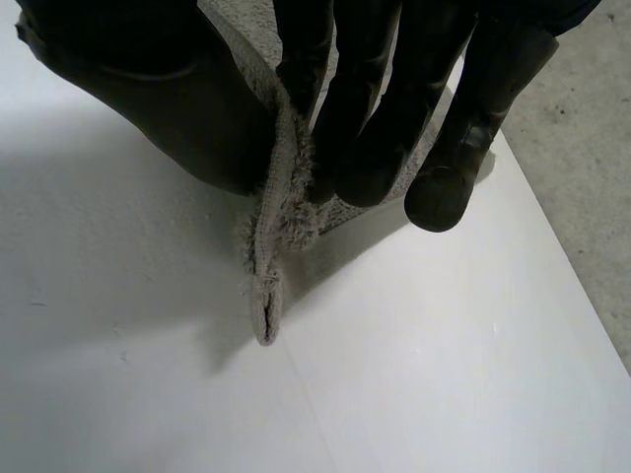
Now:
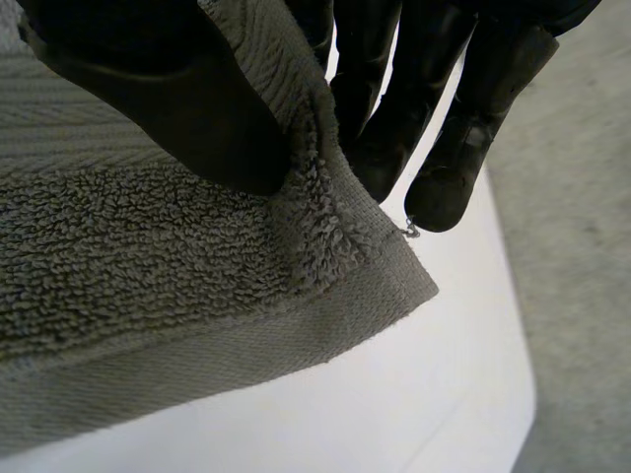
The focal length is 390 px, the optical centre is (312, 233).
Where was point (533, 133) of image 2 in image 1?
[578, 155]
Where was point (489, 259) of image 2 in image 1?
[568, 284]
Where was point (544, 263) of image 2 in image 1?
[622, 278]
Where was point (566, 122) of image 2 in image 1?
[609, 139]
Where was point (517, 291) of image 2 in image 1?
[599, 310]
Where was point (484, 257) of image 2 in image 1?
[563, 283]
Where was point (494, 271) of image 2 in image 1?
[575, 295]
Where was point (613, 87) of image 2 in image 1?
out of view
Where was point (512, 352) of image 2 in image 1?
[617, 376]
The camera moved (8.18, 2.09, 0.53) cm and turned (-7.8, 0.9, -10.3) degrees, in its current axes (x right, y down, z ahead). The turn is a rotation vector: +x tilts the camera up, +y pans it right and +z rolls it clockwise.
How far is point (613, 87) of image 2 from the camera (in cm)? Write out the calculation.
Same point in image 1: out of view, so can't triangulate
Depth by eye ≈ 45.2 cm
